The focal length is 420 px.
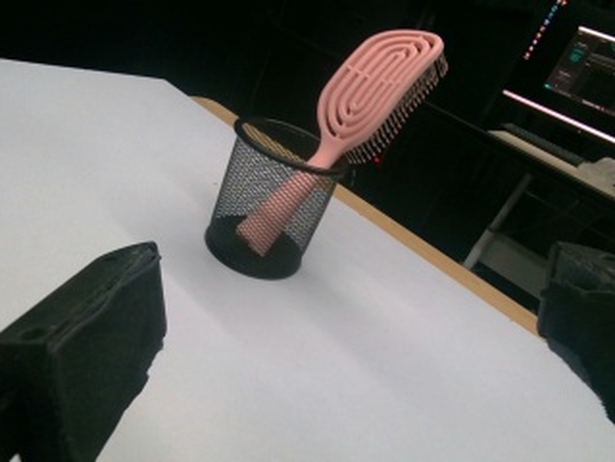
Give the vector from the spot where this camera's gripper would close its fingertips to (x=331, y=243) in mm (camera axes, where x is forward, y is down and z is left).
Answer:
(304, 6, -13)

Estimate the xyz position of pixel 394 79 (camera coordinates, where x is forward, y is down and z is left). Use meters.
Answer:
(0.310, -0.112, -0.065)

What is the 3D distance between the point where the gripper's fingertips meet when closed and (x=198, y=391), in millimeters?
148

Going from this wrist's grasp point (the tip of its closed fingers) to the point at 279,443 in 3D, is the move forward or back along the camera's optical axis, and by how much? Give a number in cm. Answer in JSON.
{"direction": "forward", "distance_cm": 9.7}

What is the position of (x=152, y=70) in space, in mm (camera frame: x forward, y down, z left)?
(1360, -520, 501)

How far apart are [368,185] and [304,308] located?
194.9 cm

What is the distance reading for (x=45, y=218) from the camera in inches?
11.40

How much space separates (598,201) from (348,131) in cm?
93.4

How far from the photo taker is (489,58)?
1.57 meters

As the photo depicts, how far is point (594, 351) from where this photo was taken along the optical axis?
73mm

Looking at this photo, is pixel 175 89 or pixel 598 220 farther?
pixel 598 220

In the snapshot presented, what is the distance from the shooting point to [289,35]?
54.82 inches

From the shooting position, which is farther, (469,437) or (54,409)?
(469,437)

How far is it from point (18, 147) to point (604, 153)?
1648 mm

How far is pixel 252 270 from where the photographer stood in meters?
0.32

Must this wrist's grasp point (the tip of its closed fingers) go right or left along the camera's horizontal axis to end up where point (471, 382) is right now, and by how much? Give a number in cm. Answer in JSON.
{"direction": "right", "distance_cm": 11.2}

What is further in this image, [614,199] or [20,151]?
[614,199]

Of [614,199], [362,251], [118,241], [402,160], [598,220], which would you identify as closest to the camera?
[118,241]

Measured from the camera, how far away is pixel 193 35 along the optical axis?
1.39 metres

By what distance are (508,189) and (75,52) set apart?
1.52 m

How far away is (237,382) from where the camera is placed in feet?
0.76

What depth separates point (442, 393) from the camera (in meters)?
0.29

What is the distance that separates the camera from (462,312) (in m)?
0.40

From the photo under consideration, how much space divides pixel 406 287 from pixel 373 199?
1876mm

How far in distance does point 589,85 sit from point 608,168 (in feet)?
1.43

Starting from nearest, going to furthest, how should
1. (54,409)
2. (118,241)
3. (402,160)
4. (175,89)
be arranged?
(54,409) → (118,241) → (175,89) → (402,160)

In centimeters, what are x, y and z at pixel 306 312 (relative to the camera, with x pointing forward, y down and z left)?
(30.8, 6.0, 0.1)
